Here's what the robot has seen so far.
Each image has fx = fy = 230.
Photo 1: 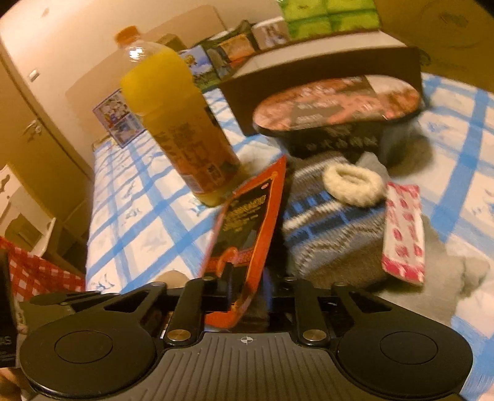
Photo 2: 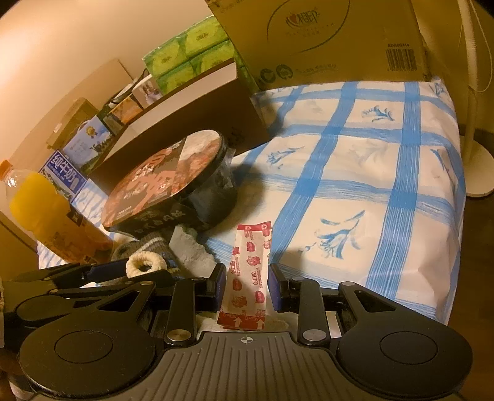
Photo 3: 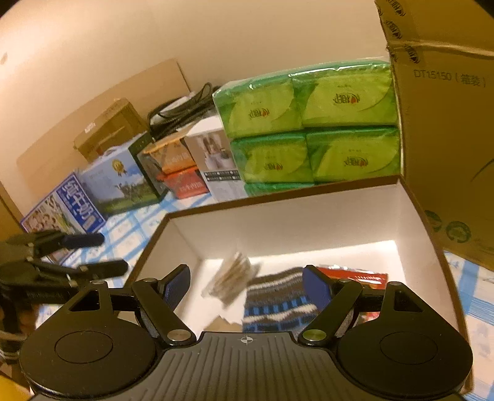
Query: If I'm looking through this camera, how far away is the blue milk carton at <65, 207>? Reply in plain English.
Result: Maybe 61.7 cm.
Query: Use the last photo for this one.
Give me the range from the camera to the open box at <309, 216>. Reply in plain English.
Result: 30.1 cm.
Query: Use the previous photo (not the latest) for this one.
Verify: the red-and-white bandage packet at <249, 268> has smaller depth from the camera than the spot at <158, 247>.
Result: yes
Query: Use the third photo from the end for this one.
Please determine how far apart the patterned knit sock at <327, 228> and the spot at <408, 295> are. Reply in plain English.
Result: My estimate is 7.7 cm.
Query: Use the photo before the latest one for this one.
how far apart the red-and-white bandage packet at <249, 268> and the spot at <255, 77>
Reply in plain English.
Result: About 51.3 cm, straight-line.
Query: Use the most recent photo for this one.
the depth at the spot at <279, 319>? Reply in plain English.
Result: Somewhere near 25.2 cm.
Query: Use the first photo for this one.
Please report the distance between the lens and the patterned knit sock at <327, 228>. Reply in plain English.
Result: 16.0 cm or so.
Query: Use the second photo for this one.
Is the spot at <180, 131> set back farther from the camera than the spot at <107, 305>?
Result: yes
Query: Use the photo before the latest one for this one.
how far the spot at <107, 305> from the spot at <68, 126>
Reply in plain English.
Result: Roughly 169.7 cm in a straight line.
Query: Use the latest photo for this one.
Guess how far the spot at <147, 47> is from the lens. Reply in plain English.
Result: That's 123.1 cm.
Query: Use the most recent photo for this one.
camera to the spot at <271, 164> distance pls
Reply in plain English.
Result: Roughly 36.0 cm.
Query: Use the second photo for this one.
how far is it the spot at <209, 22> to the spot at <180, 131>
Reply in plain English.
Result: I get 34.7 cm.
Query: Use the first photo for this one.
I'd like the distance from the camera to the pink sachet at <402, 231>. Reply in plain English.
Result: Roughly 13.1 cm from the viewpoint.
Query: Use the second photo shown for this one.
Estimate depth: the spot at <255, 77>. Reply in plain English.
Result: That's 50.1 cm.
